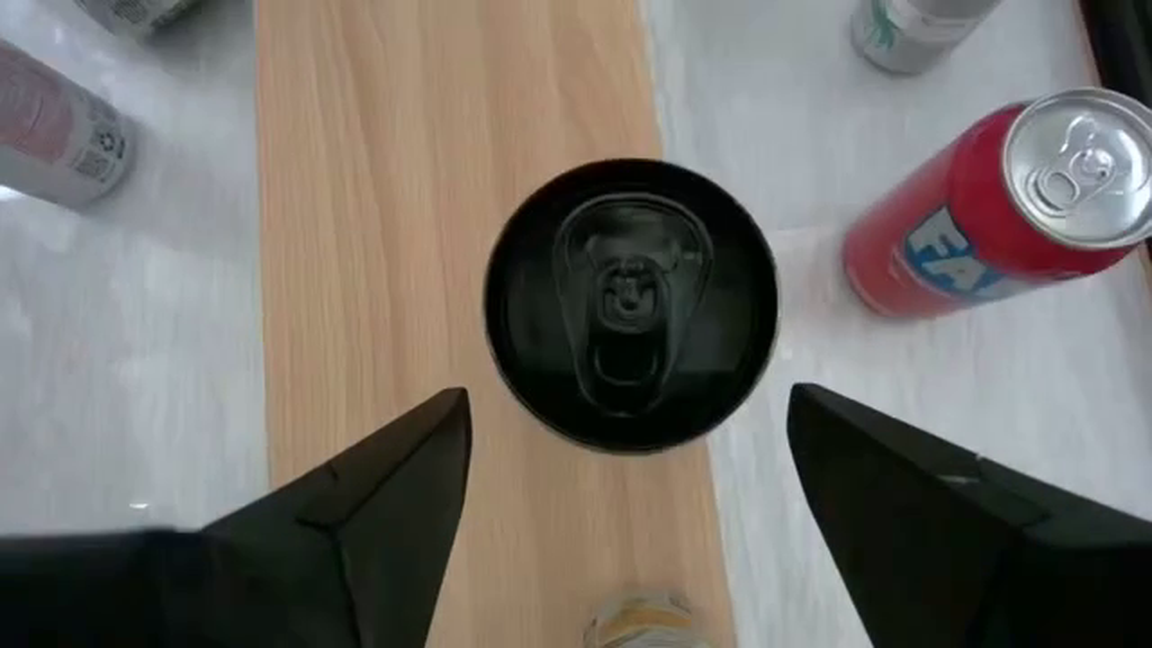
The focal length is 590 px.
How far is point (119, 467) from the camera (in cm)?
31.1
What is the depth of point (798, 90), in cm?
32.6
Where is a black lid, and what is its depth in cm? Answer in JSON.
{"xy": [630, 288], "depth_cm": 10.9}
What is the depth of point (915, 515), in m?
0.08
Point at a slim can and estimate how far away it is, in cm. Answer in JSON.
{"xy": [65, 134], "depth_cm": 29.1}
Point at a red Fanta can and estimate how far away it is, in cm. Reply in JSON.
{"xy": [1021, 209], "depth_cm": 18.7}
